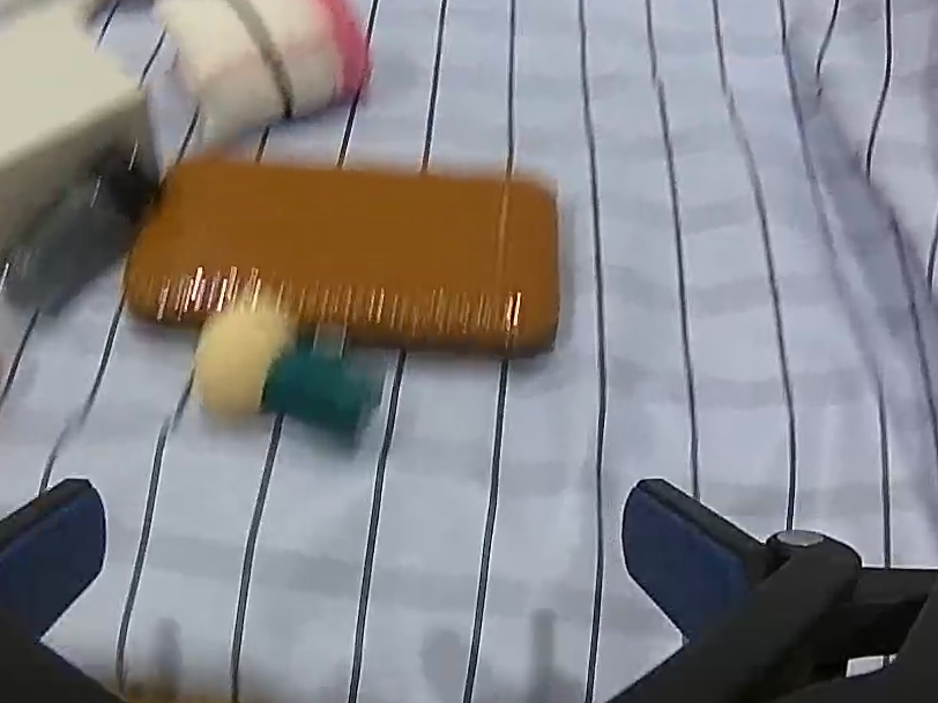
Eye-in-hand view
the brown case at x=384, y=255 end-to-end length - 15.1 centimeters.
range to the brown case at x=384, y=255 - 29.7 centimeters.
